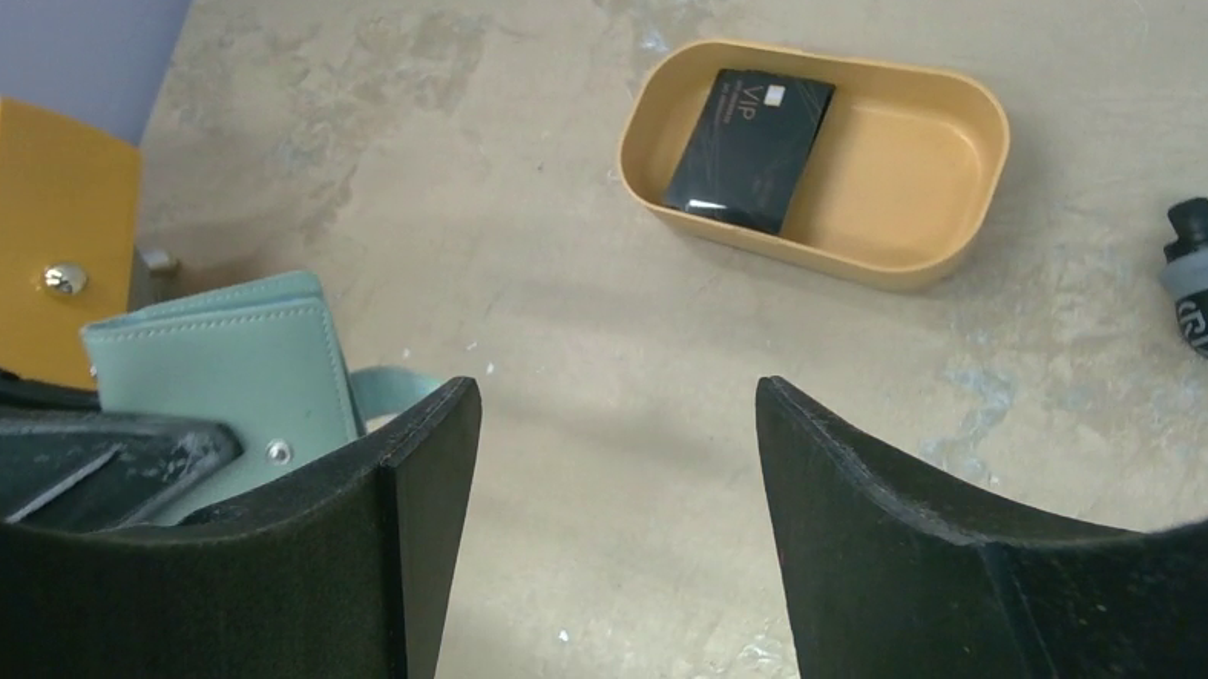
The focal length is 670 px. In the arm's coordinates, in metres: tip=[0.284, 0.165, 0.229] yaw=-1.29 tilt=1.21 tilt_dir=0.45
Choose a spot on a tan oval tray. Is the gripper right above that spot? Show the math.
Tan oval tray: pixel (911, 143)
Where the gripper would land: (796, 457)
Error right in the image ~ 0.072 m
Error up in the image ~ 0.157 m
Image right, in the arm's axes = (cos(yaw), sin(yaw)) = (cos(-1.29), sin(-1.29)) = (0.277, -0.961)
Image up, in the arm's axes = (-sin(yaw), cos(yaw)) = (0.961, 0.277)
Move = error right * image right + error up * image up = 0.072 * (0.277, -0.961) + 0.157 * (0.961, 0.277) = (0.171, -0.026) m
Target = tip + move = (0.284, 0.165) + (0.171, -0.026) = (0.455, 0.139) m
Distance to move = sqrt(0.171**2 + (-0.026)**2) = 0.173 m
Lined up (within 0.02 m)? 0.173 >= 0.02, so no
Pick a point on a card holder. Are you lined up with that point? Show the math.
Card holder: pixel (226, 356)
Where the gripper would land: (796, 457)
Error right in the image ~ -0.151 m
Error up in the image ~ 0.024 m
Image right, in the arm's axes = (cos(yaw), sin(yaw)) = (cos(-1.29), sin(-1.29)) = (0.277, -0.961)
Image up, in the arm's axes = (-sin(yaw), cos(yaw)) = (0.961, 0.277)
Move = error right * image right + error up * image up = -0.151 * (0.277, -0.961) + 0.024 * (0.961, 0.277) = (-0.019, 0.152) m
Target = tip + move = (0.284, 0.165) + (-0.019, 0.152) = (0.265, 0.317) m
Distance to move = sqrt((-0.019)**2 + 0.152**2) = 0.153 m
Lined up (within 0.02 m)? 0.153 >= 0.02, so no
